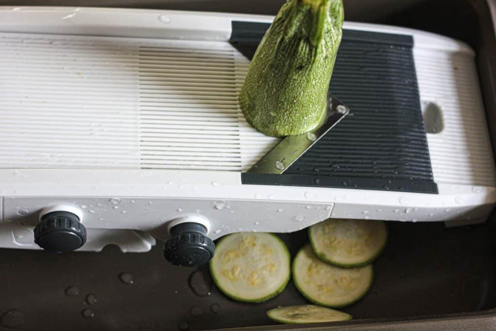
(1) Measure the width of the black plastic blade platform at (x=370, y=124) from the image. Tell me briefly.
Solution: 12.2 centimeters wide.
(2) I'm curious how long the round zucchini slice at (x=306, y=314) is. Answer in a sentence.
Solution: I'd guess 5.4 centimeters.
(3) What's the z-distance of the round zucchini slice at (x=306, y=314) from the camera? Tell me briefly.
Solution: 56.4 centimeters from the camera.
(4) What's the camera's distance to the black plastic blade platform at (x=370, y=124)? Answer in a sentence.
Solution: It's roughly 55.3 centimeters from the lens.
